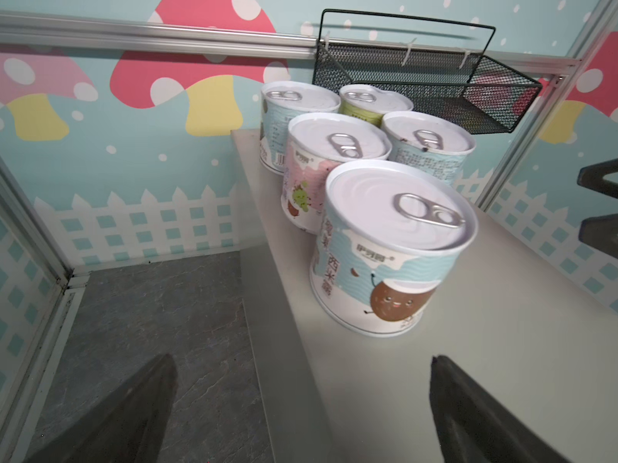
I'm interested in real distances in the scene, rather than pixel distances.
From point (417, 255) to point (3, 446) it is 60 cm.
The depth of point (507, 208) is 84 cm.
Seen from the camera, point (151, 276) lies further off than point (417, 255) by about 45 cm.
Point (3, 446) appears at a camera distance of 36 cm.
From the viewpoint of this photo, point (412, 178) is 16 cm away.
